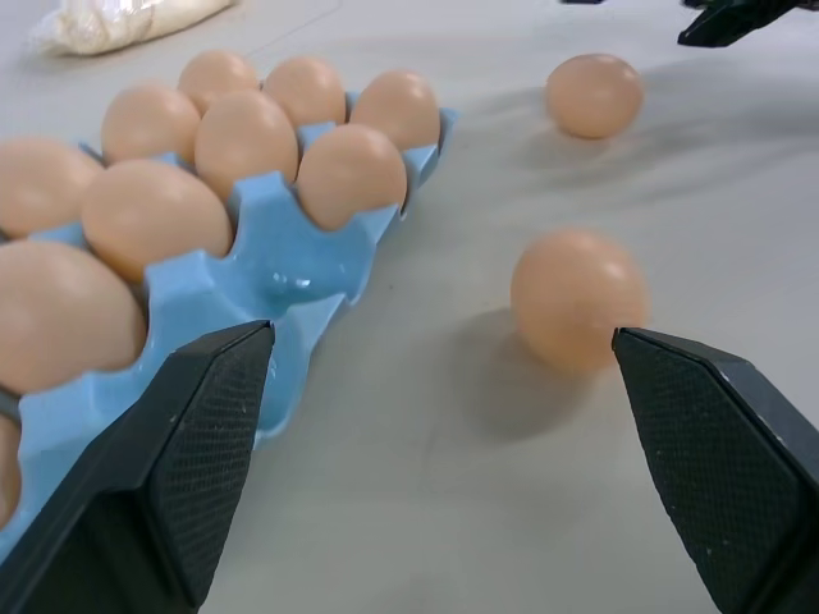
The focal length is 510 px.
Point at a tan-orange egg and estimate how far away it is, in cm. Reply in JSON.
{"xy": [579, 287], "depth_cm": 14.1}
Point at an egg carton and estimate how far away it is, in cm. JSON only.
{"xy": [291, 274], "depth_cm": 17.1}
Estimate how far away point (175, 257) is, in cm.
14.7
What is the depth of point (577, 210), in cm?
22.0
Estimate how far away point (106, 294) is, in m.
0.14
